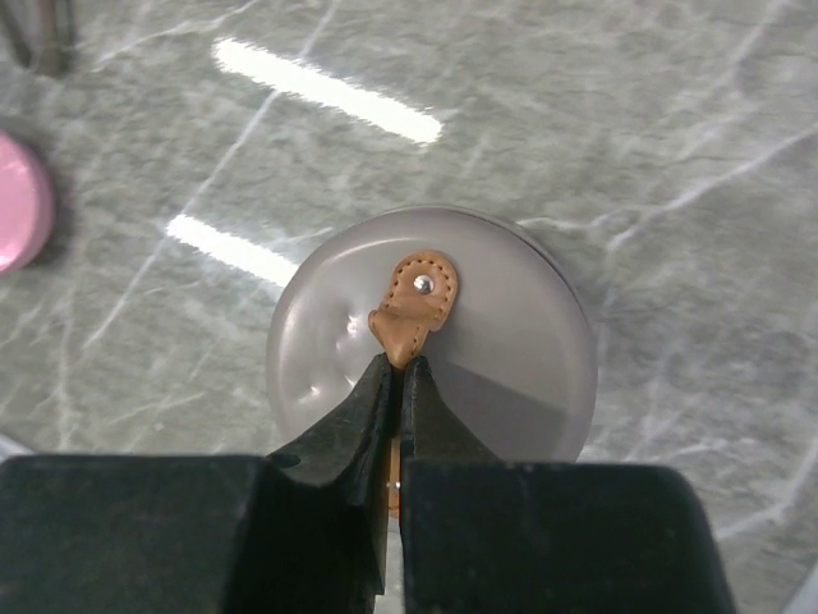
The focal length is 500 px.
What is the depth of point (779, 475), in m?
0.286
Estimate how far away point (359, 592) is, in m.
0.076
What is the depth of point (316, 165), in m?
0.316
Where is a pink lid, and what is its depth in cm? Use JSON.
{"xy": [27, 197], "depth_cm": 35.9}
